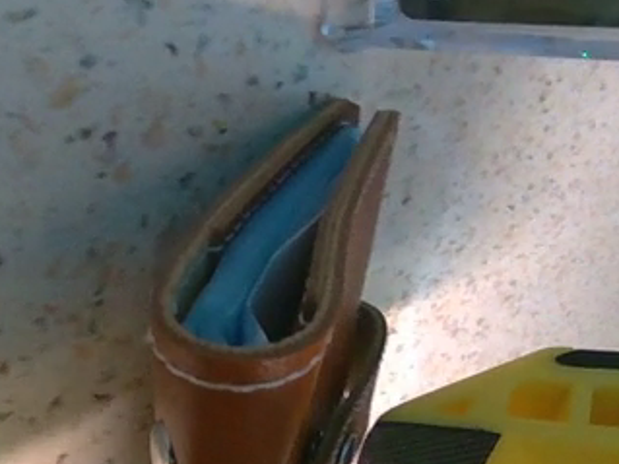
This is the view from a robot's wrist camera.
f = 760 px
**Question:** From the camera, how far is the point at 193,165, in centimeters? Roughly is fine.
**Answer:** about 11 centimeters

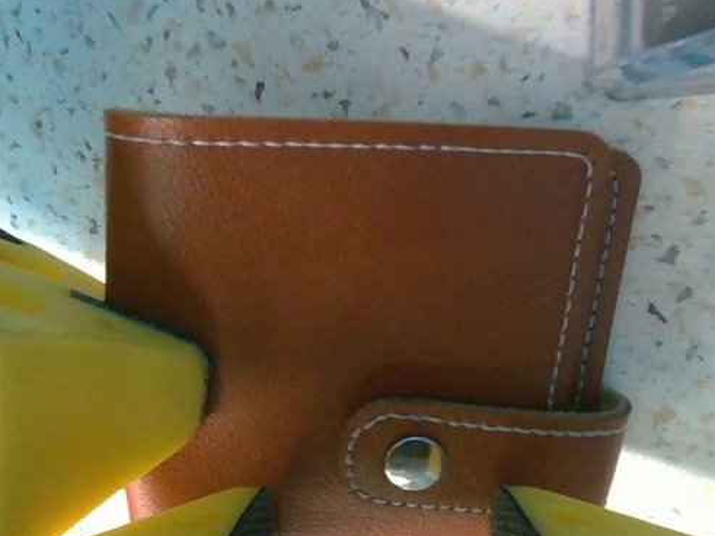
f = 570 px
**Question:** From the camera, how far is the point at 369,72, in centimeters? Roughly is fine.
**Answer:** about 10 centimeters

